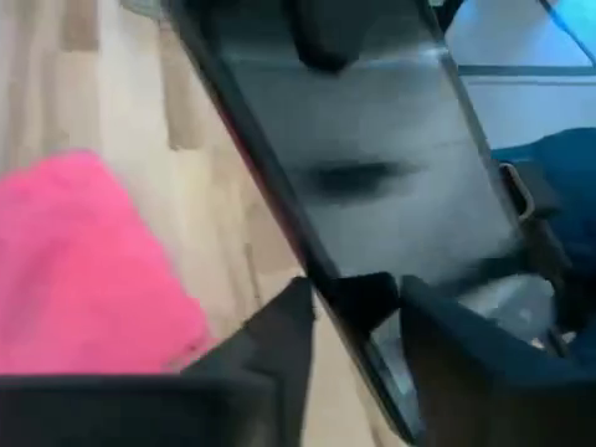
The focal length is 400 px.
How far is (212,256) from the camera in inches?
10.45

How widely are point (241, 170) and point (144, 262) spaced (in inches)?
3.79

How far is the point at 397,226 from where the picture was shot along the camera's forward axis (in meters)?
0.114

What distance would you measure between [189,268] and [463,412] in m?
0.214

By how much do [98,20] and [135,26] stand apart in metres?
0.030

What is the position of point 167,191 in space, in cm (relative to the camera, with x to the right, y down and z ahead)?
(-8.9, -2.2, 28.1)

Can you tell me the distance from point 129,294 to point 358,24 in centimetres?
19.2

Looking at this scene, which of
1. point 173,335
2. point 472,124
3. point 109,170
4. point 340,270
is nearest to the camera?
point 340,270

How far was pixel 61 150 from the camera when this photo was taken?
0.282 m

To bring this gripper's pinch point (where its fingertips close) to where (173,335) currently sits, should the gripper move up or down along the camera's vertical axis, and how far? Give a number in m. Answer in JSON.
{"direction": "down", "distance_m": 0.043}

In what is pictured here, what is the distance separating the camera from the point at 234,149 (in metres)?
0.308

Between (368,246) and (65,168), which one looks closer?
(368,246)

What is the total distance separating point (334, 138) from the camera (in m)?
0.110

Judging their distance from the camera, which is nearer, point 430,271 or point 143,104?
point 430,271

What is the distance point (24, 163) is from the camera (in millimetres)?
272

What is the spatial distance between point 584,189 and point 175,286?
1.673ft

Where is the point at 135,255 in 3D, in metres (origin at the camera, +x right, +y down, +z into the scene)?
(-0.098, 0.019, 0.249)

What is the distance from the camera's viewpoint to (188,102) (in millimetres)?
324

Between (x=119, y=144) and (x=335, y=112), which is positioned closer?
(x=335, y=112)

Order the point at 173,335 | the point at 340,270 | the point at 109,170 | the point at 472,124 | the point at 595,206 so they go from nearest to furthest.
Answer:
the point at 340,270 → the point at 472,124 → the point at 173,335 → the point at 109,170 → the point at 595,206

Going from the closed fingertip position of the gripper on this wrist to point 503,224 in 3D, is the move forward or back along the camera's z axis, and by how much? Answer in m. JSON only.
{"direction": "forward", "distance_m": 0.026}

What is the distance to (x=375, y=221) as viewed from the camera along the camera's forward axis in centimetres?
11.1

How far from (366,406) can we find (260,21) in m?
0.225

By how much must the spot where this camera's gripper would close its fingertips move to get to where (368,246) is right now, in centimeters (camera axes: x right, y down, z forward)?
(0.2, -1.4, 0.1)

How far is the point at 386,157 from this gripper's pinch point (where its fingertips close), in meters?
0.041

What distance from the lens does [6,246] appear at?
0.227m

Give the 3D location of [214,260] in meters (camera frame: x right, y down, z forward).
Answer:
(-0.054, 0.024, 0.264)
